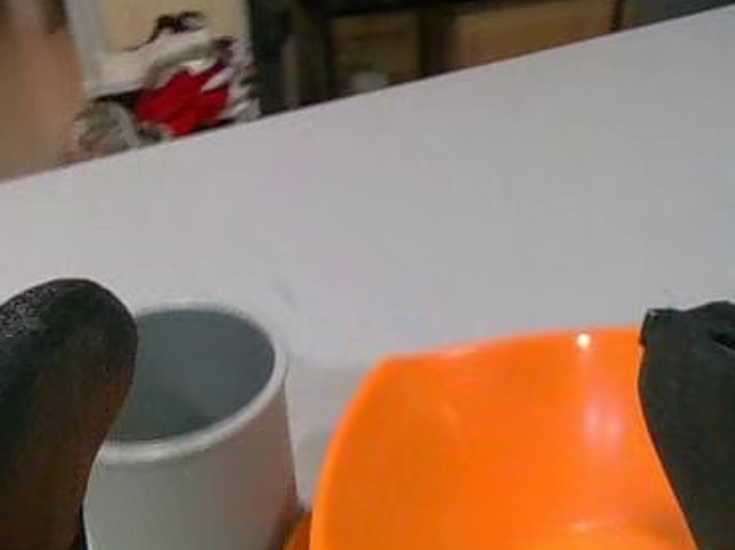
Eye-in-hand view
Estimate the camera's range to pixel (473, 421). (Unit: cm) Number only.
29.7
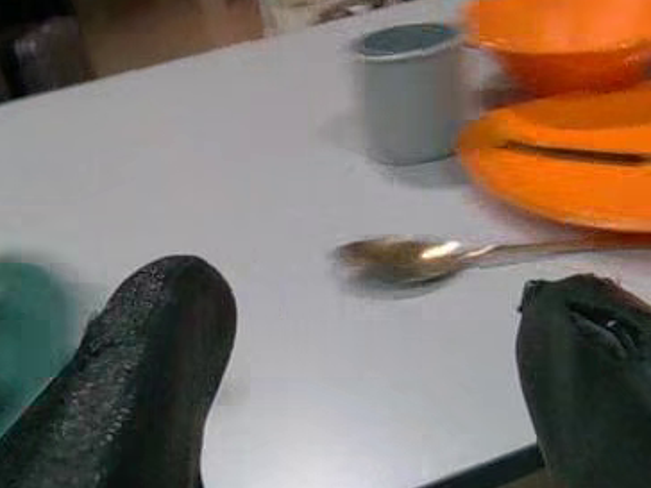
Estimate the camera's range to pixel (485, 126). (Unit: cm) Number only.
50.2
